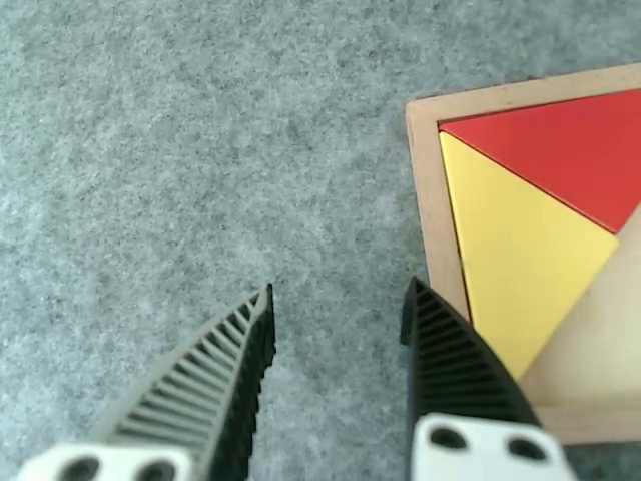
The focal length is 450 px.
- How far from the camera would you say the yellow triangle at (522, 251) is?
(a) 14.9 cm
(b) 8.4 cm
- (a) 14.9 cm
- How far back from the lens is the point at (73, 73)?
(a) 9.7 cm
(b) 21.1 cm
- (b) 21.1 cm
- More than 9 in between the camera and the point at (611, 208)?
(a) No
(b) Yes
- (a) No
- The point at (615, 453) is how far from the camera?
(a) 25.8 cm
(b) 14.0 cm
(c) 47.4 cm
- (b) 14.0 cm
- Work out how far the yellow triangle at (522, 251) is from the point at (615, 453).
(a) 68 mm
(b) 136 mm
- (a) 68 mm
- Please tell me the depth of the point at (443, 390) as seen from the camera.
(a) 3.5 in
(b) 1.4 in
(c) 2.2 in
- (a) 3.5 in
